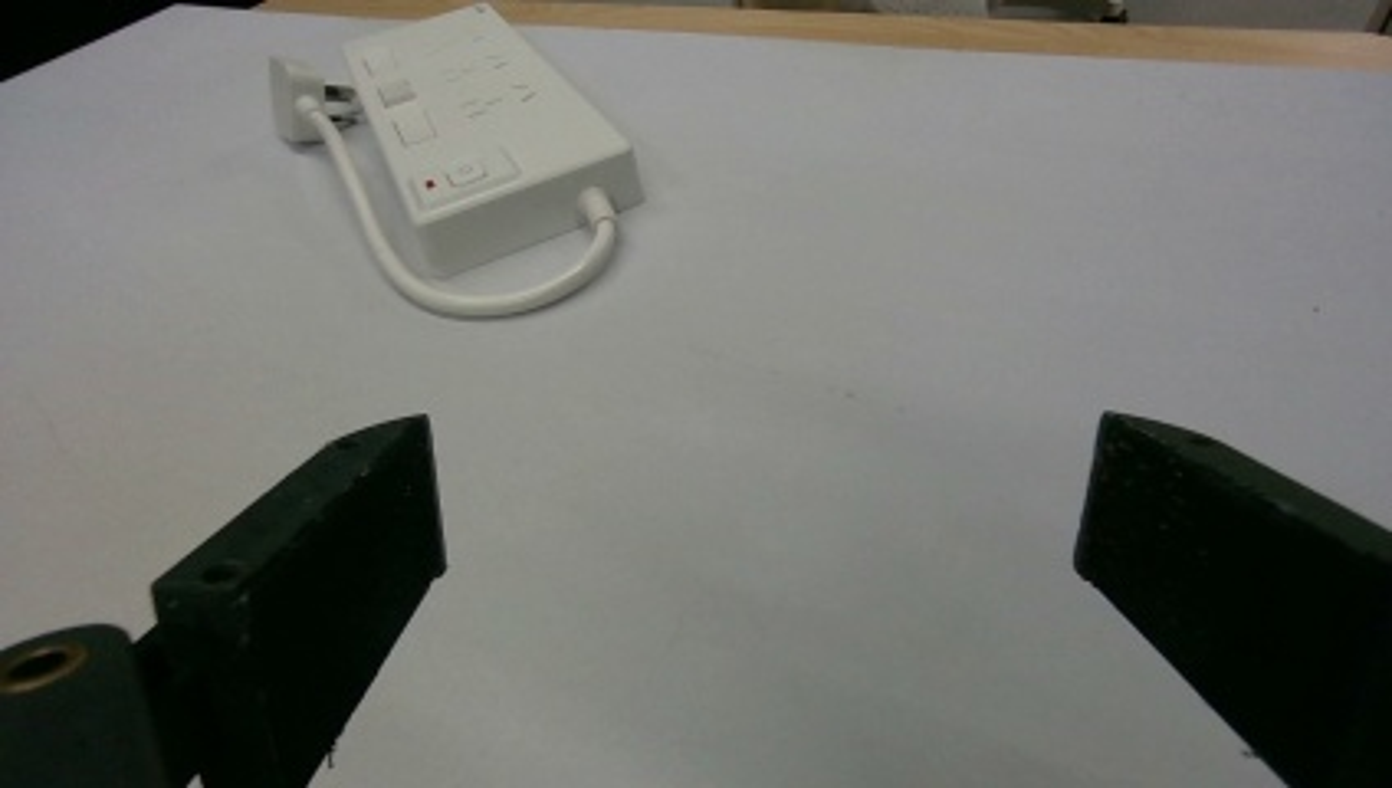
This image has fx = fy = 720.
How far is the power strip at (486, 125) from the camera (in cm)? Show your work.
Real size ≈ 8.5 cm
Endpoints: (388, 164), (577, 90)
Apparent size = √((577 - 388)² + (164 - 90)²) = 203 px
Depth = focal length × real size / apparent size = 720 × 8.5 / 203 = 30.1 cm
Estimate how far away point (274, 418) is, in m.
0.224
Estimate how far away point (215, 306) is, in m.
0.271
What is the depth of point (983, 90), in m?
0.316
